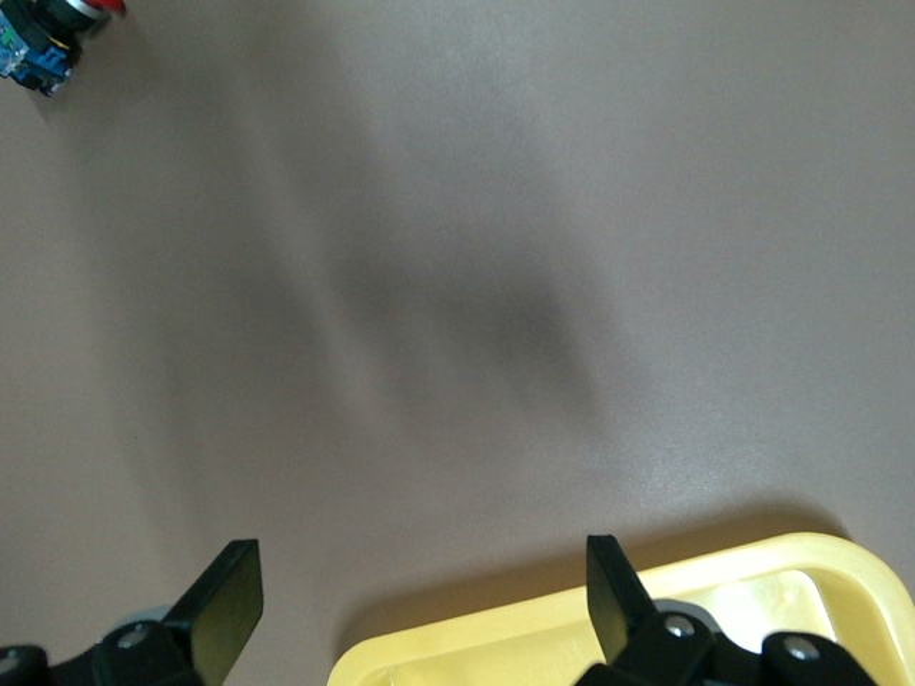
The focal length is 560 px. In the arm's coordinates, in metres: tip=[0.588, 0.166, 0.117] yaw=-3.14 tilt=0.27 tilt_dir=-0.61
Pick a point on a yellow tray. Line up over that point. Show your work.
Yellow tray: at (821, 585)
Going straight down, the gripper lands at: (489, 471)
Gap right in the picture ≈ 0.149 m
Gap up in the picture ≈ -0.046 m
Picture right, in the arm's axes = (cos(yaw), sin(yaw)) = (cos(-3.14), sin(-3.14)) = (-1.000, -0.002)
Picture up, in the arm's axes = (-sin(yaw), cos(yaw)) = (0.002, -1.000)
Move = gap right × picture right + gap up × picture up = 0.149 × (-1.000, -0.002) + (-0.046) × (0.002, -1.000) = (-0.149, 0.046) m
New position = tip + move = (0.588, 0.166) + (-0.149, 0.046) = (0.439, 0.212) m
Distance to move = √((-0.149)² + 0.046²) = 0.156 m
Already lined up (within 0.02 m)? 0.156 ≥ 0.02, so no
